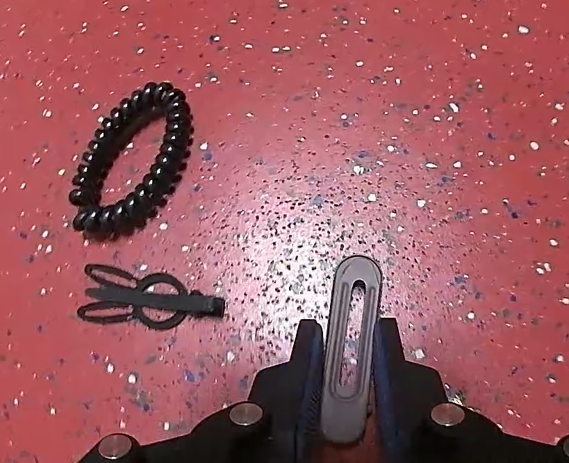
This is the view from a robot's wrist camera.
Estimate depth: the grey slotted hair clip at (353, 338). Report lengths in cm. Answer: about 12.9 centimeters
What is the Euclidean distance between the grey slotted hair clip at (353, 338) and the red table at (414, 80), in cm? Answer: about 10.6 centimeters
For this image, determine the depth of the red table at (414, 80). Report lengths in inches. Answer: about 6.5 inches
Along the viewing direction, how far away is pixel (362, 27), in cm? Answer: about 17.6 centimeters
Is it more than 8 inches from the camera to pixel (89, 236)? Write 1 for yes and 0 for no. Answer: 0
